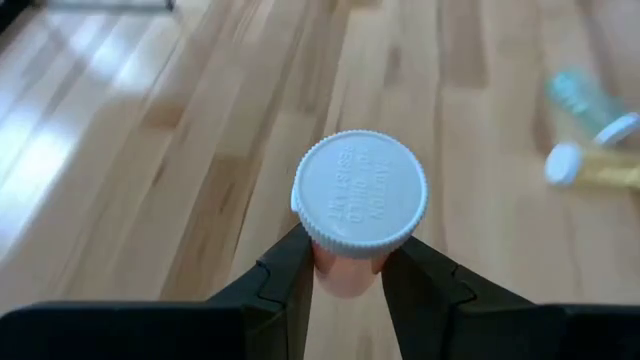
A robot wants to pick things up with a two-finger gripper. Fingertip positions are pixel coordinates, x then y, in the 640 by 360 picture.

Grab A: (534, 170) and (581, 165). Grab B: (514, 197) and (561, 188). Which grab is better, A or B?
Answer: A

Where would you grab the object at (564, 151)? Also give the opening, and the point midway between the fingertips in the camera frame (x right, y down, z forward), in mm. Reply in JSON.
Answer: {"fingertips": [[533, 169], [584, 169]], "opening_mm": 34, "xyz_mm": [167, -9, 226]}

